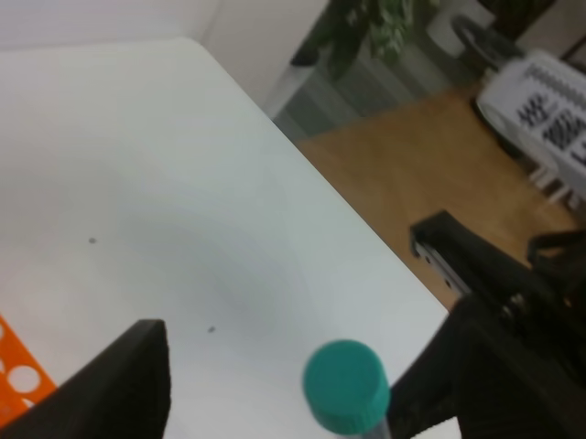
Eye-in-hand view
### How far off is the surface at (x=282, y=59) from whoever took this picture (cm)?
98.1 centimetres

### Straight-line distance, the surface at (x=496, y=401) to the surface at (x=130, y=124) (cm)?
51.3 centimetres

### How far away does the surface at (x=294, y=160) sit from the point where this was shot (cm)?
66.0 centimetres

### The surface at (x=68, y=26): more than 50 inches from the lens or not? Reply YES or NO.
NO

